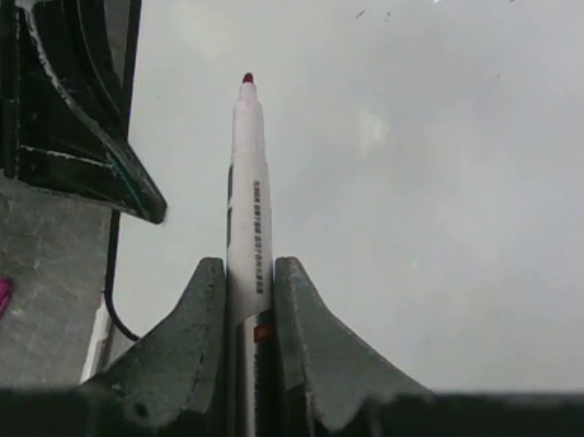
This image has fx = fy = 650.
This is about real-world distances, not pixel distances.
straight-line distance the spot at pixel (x=361, y=157) to the spot at pixel (x=326, y=214): 3.4 centimeters.
the spot at pixel (x=118, y=320)–the spot at pixel (x=92, y=58) distance: 15.5 centimeters.
the spot at pixel (x=414, y=112) z-depth: 25.7 centimeters.
the spot at pixel (x=92, y=58) z-depth: 32.3 centimeters.
